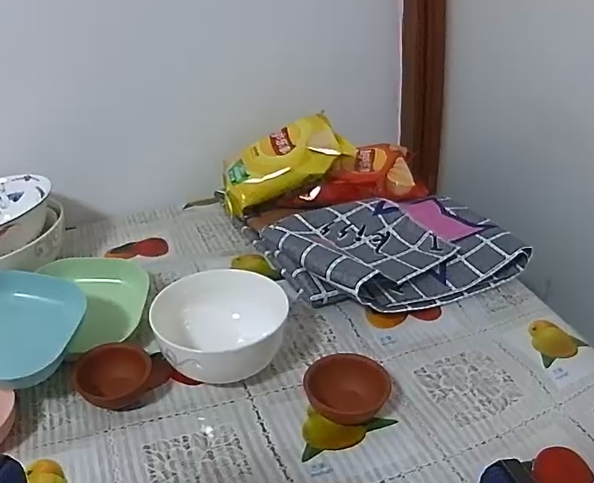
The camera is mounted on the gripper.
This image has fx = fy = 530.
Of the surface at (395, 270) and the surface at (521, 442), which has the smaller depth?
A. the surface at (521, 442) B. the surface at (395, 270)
A.
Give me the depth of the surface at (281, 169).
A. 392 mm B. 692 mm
B.
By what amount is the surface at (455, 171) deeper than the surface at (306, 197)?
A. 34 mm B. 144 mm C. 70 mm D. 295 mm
B.
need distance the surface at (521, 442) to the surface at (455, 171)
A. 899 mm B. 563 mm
B.
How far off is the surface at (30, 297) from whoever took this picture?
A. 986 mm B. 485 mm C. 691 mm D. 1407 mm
B.
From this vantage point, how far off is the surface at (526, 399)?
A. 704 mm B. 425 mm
B.
